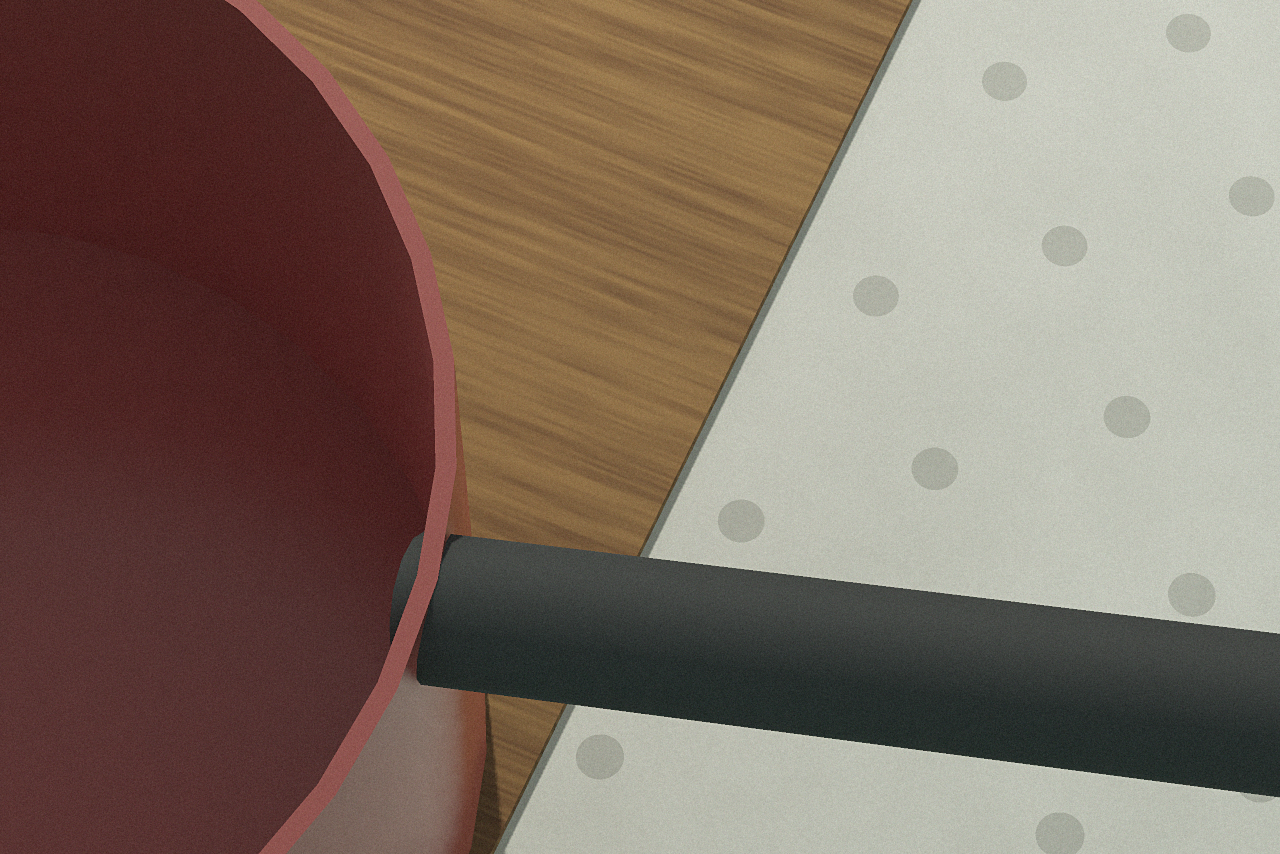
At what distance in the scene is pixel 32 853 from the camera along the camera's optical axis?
707mm

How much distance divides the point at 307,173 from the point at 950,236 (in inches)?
5.38

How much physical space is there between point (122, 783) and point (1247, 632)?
21.5 cm

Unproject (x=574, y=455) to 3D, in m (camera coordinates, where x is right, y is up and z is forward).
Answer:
(-0.011, -0.005, 0.738)

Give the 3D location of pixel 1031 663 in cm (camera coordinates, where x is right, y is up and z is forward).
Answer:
(5.3, -3.2, 57.9)

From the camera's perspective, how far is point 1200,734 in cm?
57.3

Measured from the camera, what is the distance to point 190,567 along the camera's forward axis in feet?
2.386

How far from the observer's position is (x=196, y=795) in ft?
2.329

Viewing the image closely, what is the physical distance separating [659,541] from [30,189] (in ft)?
0.409

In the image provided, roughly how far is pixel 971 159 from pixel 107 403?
6.25 inches

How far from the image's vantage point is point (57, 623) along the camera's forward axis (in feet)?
2.375

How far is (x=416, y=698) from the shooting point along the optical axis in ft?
2.018

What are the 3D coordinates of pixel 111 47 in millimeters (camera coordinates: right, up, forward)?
(-84, 61, 686)

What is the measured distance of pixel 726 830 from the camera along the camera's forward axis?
711 mm

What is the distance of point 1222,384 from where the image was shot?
743 mm

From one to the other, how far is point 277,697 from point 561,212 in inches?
4.10

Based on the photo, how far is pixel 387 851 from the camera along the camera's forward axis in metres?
0.637

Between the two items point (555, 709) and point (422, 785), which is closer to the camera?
point (422, 785)

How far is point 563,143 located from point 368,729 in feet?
0.638
